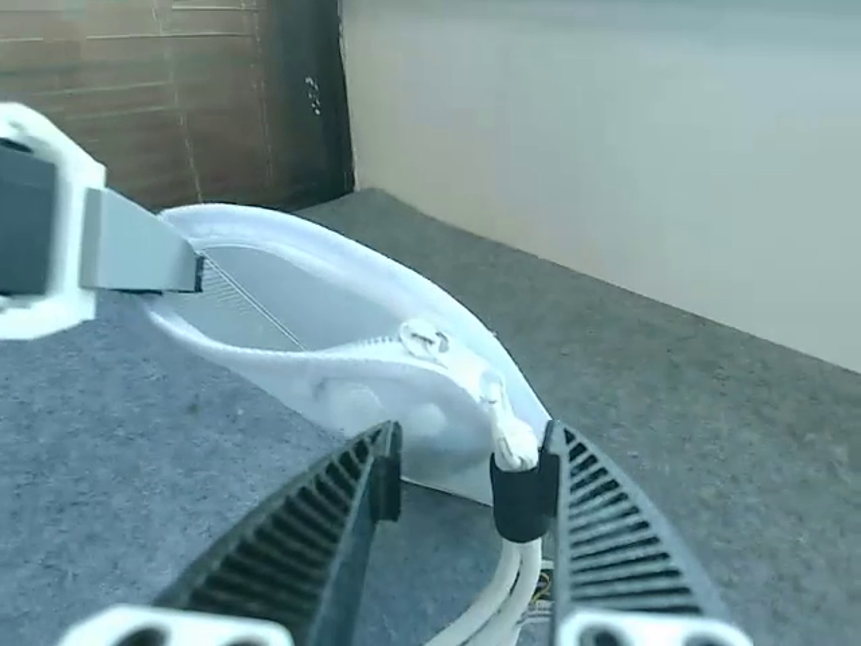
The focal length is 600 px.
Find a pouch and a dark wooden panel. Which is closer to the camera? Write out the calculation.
Pouch: pixel (323, 316), depth: about 19.9 cm
Dark wooden panel: pixel (174, 93), depth: about 63.1 cm
Comparison: 19.9 < 63.1
Closer: pouch
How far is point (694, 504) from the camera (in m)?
0.325
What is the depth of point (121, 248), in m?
0.158
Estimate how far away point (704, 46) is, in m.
0.418
